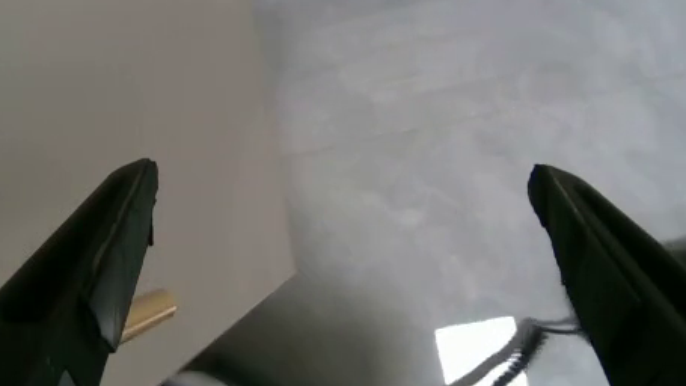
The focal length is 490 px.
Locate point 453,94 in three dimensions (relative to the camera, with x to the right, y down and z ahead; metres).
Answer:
(0.161, -0.147, 0.740)

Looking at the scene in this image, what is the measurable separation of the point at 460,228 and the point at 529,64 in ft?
0.856

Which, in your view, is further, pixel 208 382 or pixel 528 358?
pixel 528 358

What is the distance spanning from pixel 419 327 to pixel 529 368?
0.530ft

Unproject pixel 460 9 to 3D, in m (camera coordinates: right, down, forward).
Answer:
(0.174, -0.274, 0.744)

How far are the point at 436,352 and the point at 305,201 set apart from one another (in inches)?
11.45

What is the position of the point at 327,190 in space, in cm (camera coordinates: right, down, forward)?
(-2.4, -0.4, 73.9)

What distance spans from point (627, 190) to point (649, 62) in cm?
18.6

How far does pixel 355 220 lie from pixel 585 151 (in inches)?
13.51

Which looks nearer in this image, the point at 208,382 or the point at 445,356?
the point at 208,382

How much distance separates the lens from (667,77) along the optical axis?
2.375ft

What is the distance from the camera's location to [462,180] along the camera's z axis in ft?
2.407

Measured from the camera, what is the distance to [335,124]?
2.431ft

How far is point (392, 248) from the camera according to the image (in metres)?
0.733

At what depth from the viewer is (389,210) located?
736mm

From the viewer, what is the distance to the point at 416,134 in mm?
739

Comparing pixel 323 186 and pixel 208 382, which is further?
pixel 323 186

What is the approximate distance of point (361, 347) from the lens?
734 millimetres

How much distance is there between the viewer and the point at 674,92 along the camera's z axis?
0.722m

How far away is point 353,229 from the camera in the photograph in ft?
2.415

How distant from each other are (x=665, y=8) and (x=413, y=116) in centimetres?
38.7
